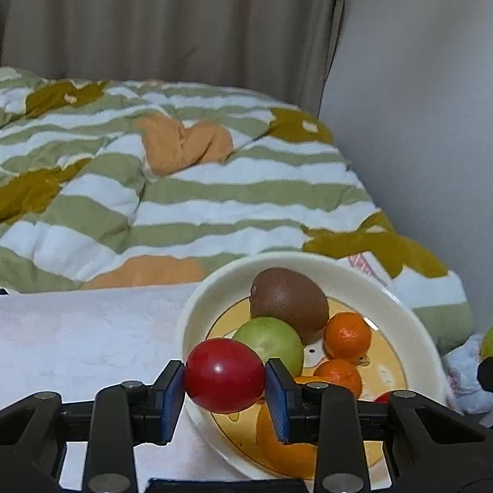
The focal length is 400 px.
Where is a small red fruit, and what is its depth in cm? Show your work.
Pixel: (223, 374)
Edges: (224, 337), (224, 414)
Size in pixels = 414 - 337 = 77 px
True size ≈ 2.9 cm
Depth = focal length * true size / size in pixels = 400 * 2.9 / 77 = 15.1 cm
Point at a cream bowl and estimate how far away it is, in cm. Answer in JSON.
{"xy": [398, 309], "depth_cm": 30.8}
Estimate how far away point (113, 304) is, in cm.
31.2
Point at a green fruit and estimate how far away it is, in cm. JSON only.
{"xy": [272, 343], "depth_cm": 24.0}
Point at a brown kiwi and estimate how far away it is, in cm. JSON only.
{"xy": [287, 300], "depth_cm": 28.1}
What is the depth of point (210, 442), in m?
0.21
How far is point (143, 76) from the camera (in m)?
1.20
